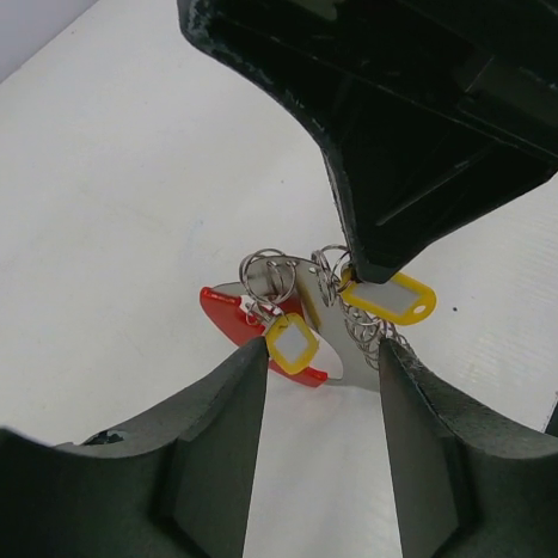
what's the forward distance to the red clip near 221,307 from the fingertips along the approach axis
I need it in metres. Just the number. 0.061
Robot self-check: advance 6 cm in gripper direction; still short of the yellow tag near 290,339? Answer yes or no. no
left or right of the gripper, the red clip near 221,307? left
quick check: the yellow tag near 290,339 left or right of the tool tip left
